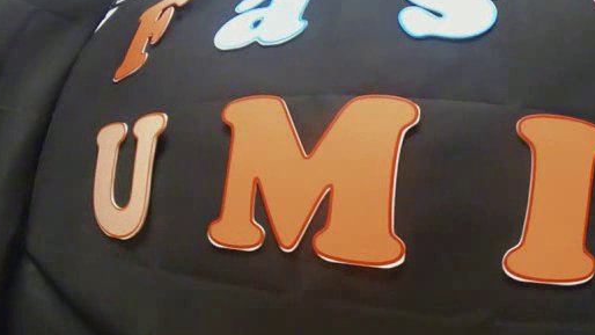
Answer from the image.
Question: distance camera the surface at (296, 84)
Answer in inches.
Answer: The depth is 27.1 inches.

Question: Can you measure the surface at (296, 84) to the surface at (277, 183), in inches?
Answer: The distance is about 8.4 inches.

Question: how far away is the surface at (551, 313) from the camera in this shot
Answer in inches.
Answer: About 16.9 inches from the camera.

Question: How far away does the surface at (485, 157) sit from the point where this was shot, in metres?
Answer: 0.521 metres or so.

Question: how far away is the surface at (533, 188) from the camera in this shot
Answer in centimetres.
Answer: Its depth is about 48.2 centimetres.

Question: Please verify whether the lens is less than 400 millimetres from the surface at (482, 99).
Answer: No.

